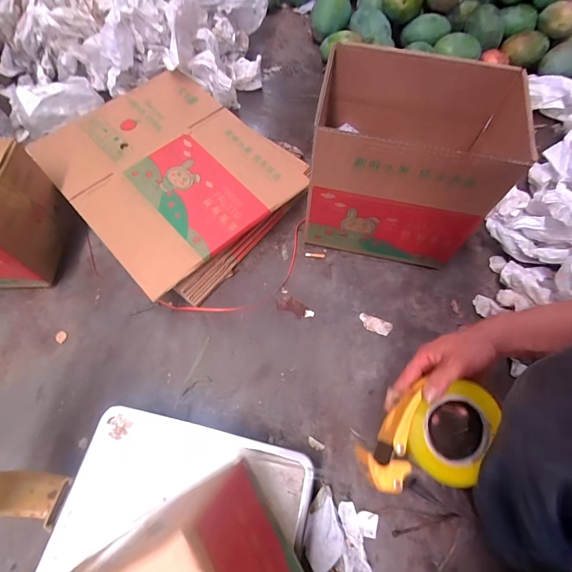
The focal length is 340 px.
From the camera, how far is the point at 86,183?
73.7 cm

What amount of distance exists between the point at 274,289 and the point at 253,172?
27.2cm

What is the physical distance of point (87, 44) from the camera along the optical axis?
0.873 metres

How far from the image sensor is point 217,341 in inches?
26.69

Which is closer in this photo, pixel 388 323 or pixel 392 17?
pixel 388 323

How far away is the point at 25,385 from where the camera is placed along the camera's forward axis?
0.632 metres

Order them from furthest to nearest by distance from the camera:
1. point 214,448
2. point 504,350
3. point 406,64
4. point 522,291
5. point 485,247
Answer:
point 485,247
point 522,291
point 406,64
point 214,448
point 504,350

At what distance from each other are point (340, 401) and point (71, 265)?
0.648 m

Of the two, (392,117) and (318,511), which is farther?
(392,117)

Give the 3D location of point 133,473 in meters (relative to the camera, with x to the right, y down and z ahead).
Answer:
(-0.226, 0.278, 0.505)

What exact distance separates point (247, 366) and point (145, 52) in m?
0.830

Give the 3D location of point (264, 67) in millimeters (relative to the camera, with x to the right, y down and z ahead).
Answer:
(-64, -670, 1048)

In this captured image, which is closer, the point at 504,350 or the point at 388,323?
the point at 504,350

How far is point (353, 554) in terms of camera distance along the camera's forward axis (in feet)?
1.762

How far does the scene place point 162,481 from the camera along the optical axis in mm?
502

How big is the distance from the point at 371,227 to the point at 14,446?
0.743 meters

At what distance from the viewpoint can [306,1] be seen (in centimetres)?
110.4

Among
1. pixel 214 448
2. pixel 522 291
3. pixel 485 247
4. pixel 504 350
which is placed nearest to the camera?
pixel 504 350

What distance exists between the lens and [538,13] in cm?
103.5

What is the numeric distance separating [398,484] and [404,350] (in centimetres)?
31.1

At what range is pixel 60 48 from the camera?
3.057 ft

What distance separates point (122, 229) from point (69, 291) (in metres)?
0.206

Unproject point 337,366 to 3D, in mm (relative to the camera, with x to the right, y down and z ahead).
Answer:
(99, 155, 661)
